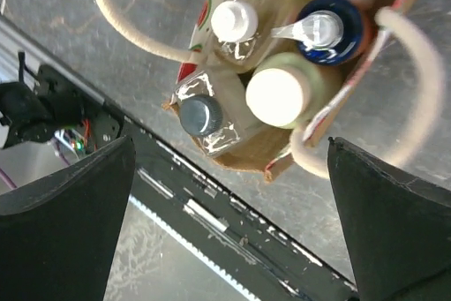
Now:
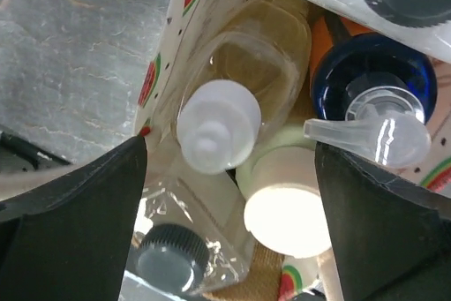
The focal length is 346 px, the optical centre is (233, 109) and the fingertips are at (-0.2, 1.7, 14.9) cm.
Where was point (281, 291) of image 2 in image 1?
[269, 164]
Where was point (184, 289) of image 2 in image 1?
[204, 129]
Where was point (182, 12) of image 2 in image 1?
out of view
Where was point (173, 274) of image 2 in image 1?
[198, 117]
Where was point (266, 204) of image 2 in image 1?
[261, 82]
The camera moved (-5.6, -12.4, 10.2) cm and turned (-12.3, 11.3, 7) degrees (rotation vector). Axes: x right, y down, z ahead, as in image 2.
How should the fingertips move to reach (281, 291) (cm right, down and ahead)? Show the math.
Same point in image 1: (269, 164)
Lens distortion: small
Without the rotation = (269, 164) rotated by (12.3, -11.3, -7) degrees = (202, 89)
Parallax in y = 89 - 291 = -202 px
Pixels from centre = 89 - 109 = -20 px
Depth = (focal length * move down - pixels from centre * move ahead) / parallax = (346 * (-12.4) - (-20) * 10.2) / (-202) = (-4290.4 - (-204)) / (-202) = -4086.4 / (-202) = 20.2 cm
Right of the camera = (x - centre x) * depth / focal length = (281 - 233) * 20.2 / 346 = 2.8 cm
Down from the camera = (y - centre y) * depth / focal length = (291 - 109) * 20.2 / 346 = 10.6 cm
From the fingertips = (right, down, depth) - fingertips = (2.8, 10.6, 20.2) - (-0.2, 1.7, 14.9) = (3.0, 8.9, 5.3) cm
Between the fingers? no
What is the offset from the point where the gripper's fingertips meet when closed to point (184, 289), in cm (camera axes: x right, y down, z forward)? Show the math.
Same point in image 1: (204, 129)
Lens distortion: small
Without the rotation = (204, 129) rotated by (12.3, -11.3, -7) degrees = (131, 61)
Parallax in y = 61 - 289 = -228 px
Pixels from centre = 61 - 109 = -48 px
Depth = (focal length * move down - pixels from centre * move ahead) / parallax = (346 * (-12.4) - (-48) * 10.2) / (-228) = (-4290.4 - (-489.6)) / (-228) = -3800.8 / (-228) = 16.7 cm
Right of the camera = (x - centre x) * depth / focal length = (184 - 233) * 16.7 / 346 = -2.4 cm
Down from the camera = (y - centre y) * depth / focal length = (289 - 109) * 16.7 / 346 = 8.7 cm
From the fingertips = (right, down, depth) - fingertips = (-2.4, 8.7, 16.7) - (-0.2, 1.7, 14.9) = (-2.2, 7.0, 1.8) cm
Between the fingers? no
